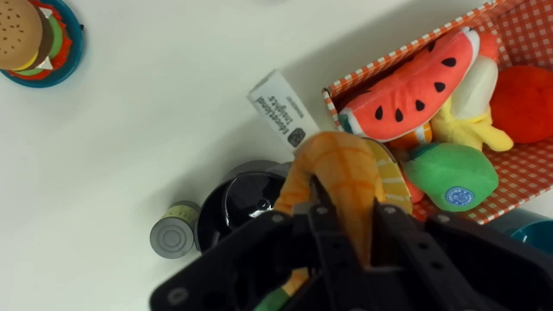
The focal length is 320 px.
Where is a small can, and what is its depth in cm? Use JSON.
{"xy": [173, 235], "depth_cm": 30.8}
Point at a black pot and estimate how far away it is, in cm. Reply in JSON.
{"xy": [211, 211], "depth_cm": 29.4}
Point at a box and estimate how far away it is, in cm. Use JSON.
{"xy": [367, 71], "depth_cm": 26.9}
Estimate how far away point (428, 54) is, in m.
0.277
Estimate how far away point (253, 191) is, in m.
0.337
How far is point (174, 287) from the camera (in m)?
0.086
